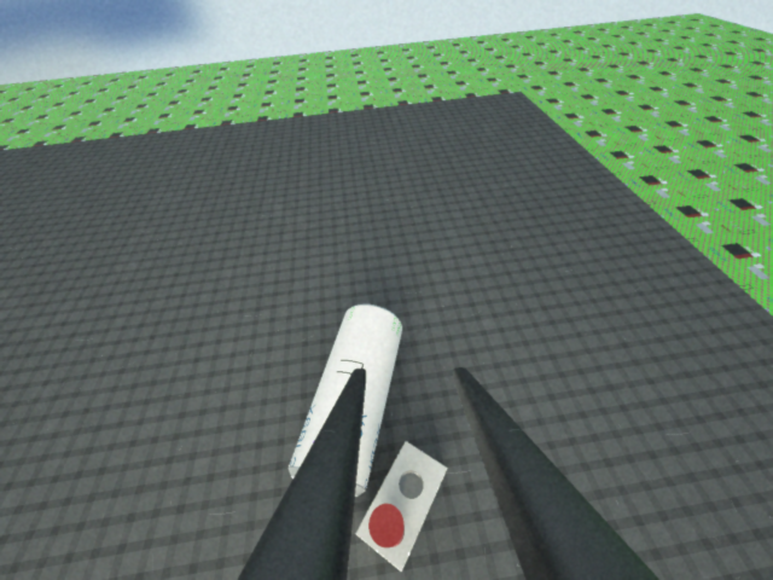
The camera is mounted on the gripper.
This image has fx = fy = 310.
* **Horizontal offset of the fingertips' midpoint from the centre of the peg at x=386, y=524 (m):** 0.049 meters
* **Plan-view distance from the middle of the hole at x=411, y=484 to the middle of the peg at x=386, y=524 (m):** 0.027 meters
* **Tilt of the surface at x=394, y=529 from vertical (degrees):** 90 deg
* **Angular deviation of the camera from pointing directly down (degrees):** 39 deg
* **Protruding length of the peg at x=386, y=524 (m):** 0.064 meters
